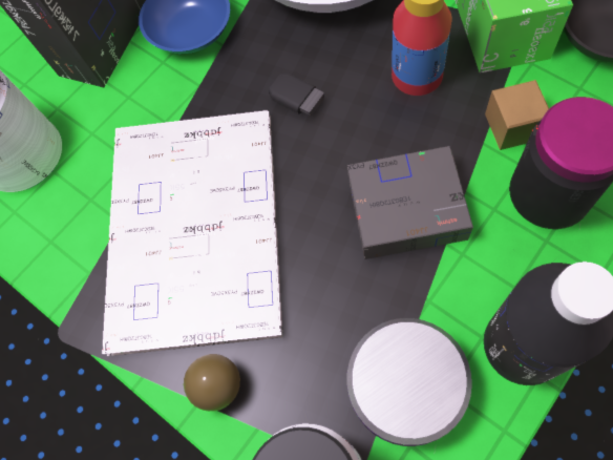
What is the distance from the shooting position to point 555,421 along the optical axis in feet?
3.404

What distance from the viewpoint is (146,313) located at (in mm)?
461

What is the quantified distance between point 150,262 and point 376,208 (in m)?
0.185

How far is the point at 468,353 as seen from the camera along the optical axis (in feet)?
1.410

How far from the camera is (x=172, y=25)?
22.60 inches

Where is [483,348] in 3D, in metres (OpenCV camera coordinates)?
(0.132, 0.088, 0.430)

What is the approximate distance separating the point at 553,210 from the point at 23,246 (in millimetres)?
429

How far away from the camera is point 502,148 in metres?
0.484

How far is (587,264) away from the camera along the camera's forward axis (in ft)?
0.980

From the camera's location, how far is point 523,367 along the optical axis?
36.7cm

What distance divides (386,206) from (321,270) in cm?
7.3

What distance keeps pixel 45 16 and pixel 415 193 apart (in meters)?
0.324

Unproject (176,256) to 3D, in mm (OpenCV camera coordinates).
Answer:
(-104, 21, 476)

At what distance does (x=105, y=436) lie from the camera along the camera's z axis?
1126mm

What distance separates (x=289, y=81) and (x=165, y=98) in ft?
0.386

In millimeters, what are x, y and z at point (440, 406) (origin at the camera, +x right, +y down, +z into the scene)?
(89, 117, 385)

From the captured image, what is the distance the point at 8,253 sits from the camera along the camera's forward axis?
0.506m
